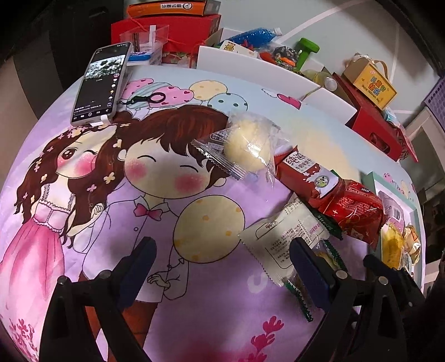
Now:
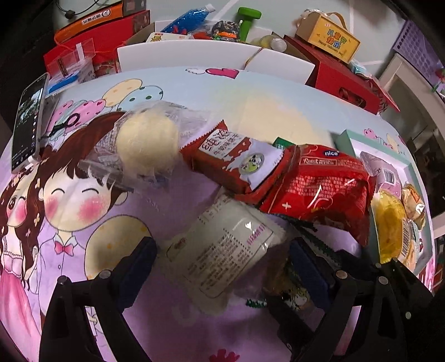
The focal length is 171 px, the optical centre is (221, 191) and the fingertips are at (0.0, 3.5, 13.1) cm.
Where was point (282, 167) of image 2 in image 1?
[337, 188]
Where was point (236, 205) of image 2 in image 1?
[305, 206]
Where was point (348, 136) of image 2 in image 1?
[373, 177]
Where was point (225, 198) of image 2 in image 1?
[299, 200]
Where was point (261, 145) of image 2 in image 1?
[327, 171]
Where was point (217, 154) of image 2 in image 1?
[298, 169]
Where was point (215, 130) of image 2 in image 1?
[294, 152]
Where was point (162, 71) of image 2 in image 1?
[241, 83]
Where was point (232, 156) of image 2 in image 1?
[309, 173]
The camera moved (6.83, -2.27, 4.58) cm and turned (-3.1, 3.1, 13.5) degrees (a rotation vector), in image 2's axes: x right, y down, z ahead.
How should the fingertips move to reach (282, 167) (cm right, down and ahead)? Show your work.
Match in image 1: (337, 188)
Lens distortion: too large to triangulate
Depth: about 11.1 cm
Right of the camera: about 4.2 cm
Down from the camera: about -1.6 cm
Offset = (right, down, depth) - fingertips = (4.2, -1.6, 11.1) - (0.0, 3.5, 13.1) = (4.2, -5.1, -2.0) cm
If I closed now, would that point be between the fingertips? no
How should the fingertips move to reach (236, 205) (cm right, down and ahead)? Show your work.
Match in image 1: (305, 206)
Lens distortion: too large to triangulate
Depth: about 12.0 cm
Right of the camera = (x - centre x) * depth / focal length = (236 - 221) * 12.0 / 171 = 1.1 cm
Down from the camera = (y - centre y) * depth / focal length = (205 - 191) * 12.0 / 171 = 1.0 cm
Offset = (right, down, depth) - fingertips = (1.1, 1.0, 12.0) - (0.0, 3.5, 13.1) = (1.1, -2.5, -1.1) cm
If I closed now, would that point be between the fingertips? no
